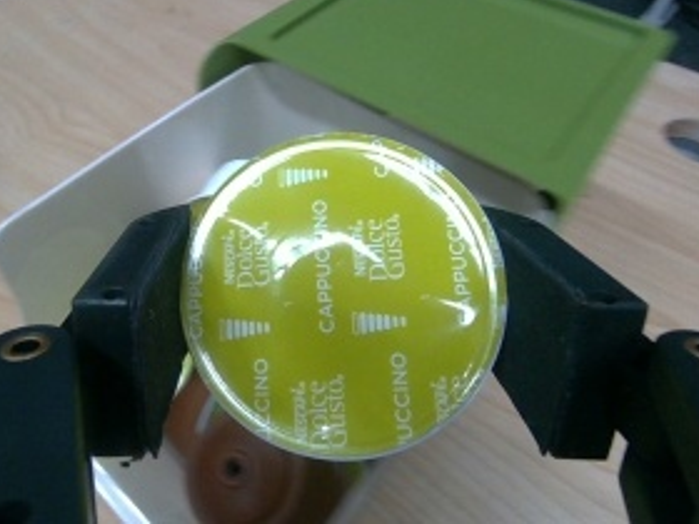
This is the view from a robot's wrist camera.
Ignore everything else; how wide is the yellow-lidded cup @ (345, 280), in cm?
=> 5.0 cm
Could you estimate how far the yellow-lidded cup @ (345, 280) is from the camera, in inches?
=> 3.3 in
